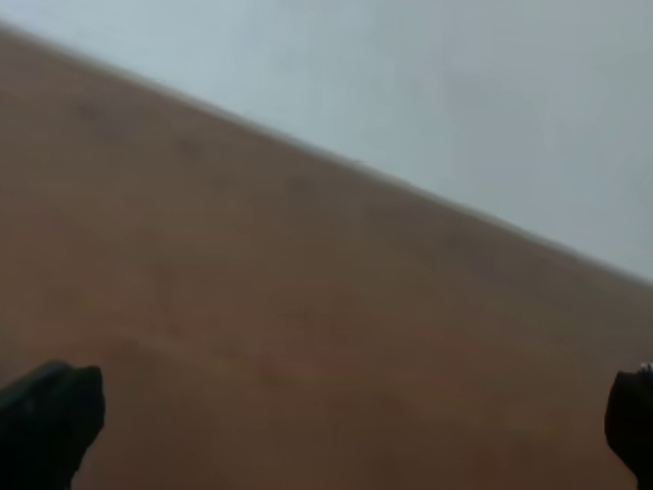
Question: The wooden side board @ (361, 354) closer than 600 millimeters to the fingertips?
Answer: yes

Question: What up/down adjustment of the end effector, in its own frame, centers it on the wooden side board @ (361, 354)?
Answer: down by 203 millimeters

